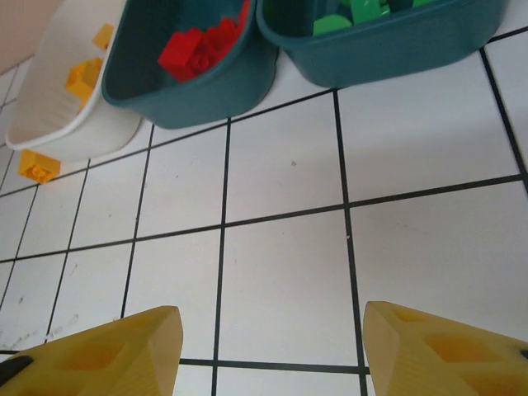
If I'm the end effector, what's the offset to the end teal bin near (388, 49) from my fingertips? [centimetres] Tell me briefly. Move the gripper 7.5 centimeters right, 6.7 centimeters up and 15.5 centimeters forward.
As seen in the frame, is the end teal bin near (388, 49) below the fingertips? No.
